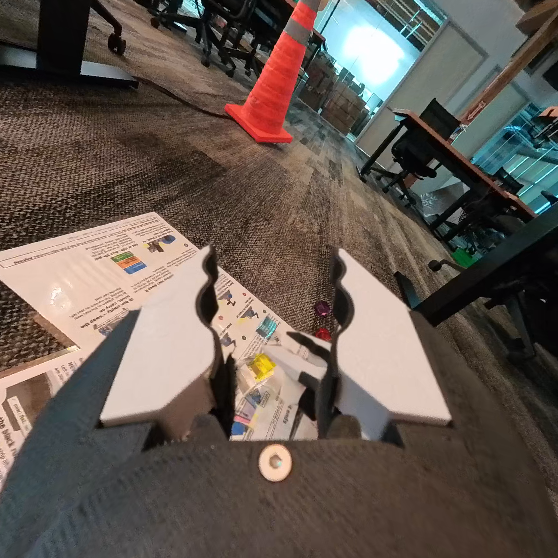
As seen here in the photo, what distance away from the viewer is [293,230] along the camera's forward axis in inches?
34.79

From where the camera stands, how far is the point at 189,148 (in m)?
0.851

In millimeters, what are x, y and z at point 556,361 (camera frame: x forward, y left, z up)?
(1923, -1947, -574)

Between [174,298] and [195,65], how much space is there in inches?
94.31

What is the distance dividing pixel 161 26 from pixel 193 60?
2.011ft

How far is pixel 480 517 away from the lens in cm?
4.4

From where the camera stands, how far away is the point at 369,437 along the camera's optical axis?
0.068 metres

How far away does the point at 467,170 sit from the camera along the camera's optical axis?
2.427 meters

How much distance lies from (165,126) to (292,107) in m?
3.397

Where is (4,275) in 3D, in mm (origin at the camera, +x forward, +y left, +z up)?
(318, 322, 4)

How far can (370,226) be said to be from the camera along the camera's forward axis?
1541 mm

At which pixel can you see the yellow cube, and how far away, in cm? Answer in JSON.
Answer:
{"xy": [261, 367], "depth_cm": 38.7}

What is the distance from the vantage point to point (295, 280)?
26.86 inches

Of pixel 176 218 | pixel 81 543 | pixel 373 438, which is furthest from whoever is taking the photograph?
pixel 176 218

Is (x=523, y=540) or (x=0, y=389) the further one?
(x=0, y=389)

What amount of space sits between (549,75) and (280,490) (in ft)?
24.649

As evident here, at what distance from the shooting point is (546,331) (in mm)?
1349

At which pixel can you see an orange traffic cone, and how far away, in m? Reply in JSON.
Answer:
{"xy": [280, 69], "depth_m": 1.265}
